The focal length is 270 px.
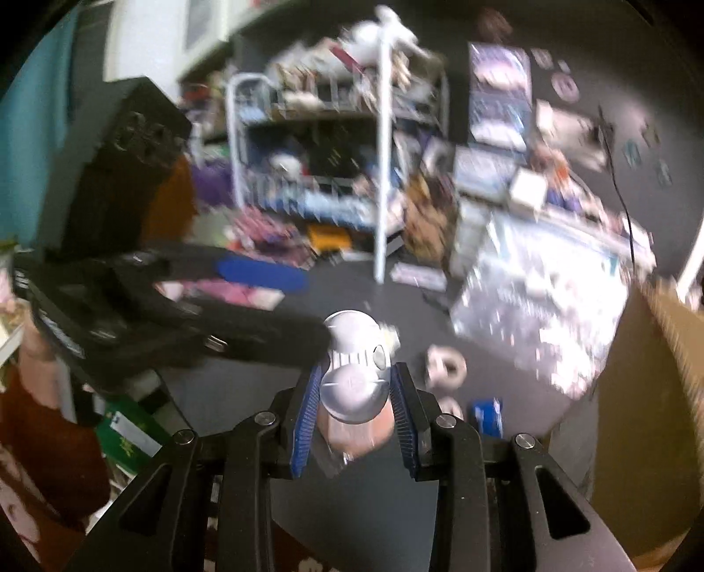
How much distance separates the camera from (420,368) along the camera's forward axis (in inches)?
10.86

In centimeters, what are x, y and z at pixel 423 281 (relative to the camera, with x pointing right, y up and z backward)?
(11.1, 2.7, -40.4)

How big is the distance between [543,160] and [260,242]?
0.483 metres

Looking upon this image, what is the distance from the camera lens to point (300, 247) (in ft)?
1.518

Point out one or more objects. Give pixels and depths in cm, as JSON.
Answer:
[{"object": "blue packet", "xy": [486, 413], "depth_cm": 21.2}, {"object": "white ribbed plastic toy", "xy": [354, 369], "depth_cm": 11.8}]

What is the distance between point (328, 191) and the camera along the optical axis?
1.322 ft

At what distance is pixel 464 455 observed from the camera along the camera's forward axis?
61 millimetres

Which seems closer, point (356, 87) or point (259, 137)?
point (356, 87)

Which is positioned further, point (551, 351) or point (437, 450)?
point (551, 351)

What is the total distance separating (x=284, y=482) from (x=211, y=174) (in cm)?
69.5

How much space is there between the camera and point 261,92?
1.218 feet

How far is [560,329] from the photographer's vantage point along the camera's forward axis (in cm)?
25.6

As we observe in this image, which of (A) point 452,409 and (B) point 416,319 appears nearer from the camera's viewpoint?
(A) point 452,409

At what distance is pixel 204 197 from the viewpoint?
597 millimetres

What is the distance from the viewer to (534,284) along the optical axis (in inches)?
11.04

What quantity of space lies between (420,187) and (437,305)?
0.186 meters

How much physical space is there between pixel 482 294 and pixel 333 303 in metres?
0.197

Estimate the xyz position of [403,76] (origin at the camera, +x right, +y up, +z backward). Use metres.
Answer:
(0.072, 0.308, -0.277)
